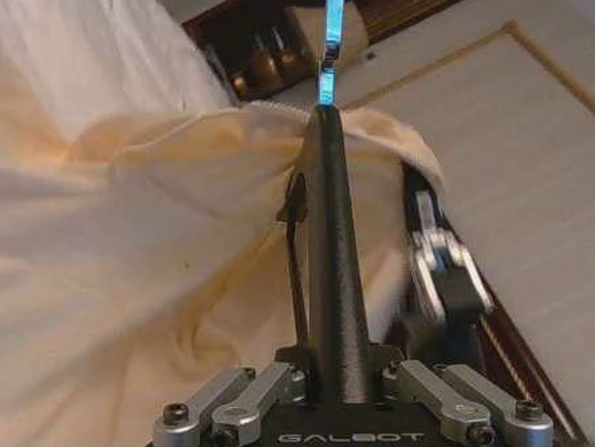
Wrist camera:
**Going by depth from the camera, is the spot at pixel (225, 6) the nearer one relative to the spot at pixel (448, 19)?**
no

**what depth is the spot at pixel (479, 172) at
(in m) Digits only.**
2.2

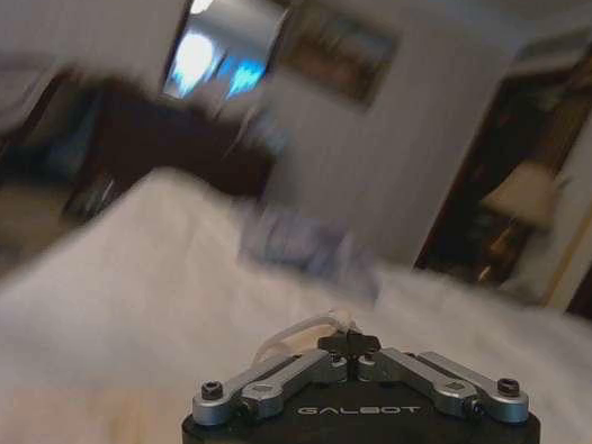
**Going by depth from the camera, is the spot at pixel (410, 260) the nearer one relative to the spot at pixel (491, 251)?**
no

**what depth is the spot at pixel (341, 45) at
(in m) Digits only.**
3.5

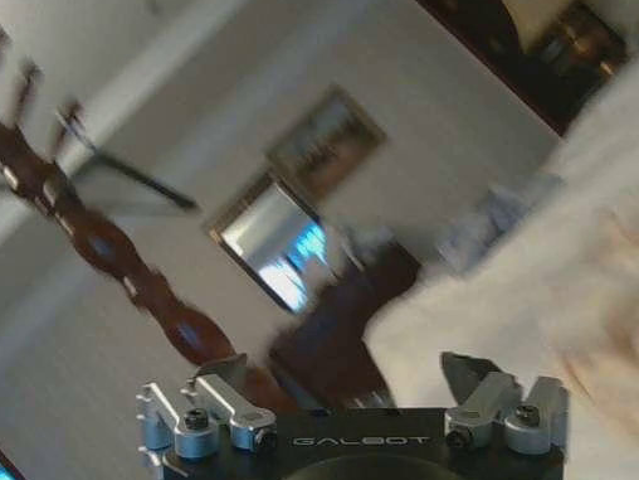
**Going by depth from the camera, is the spot at pixel (160, 23) the nearer one relative to the spot at pixel (362, 185)?**
yes

**what depth is the spot at pixel (140, 222) at
(in m) Digits only.**
4.0

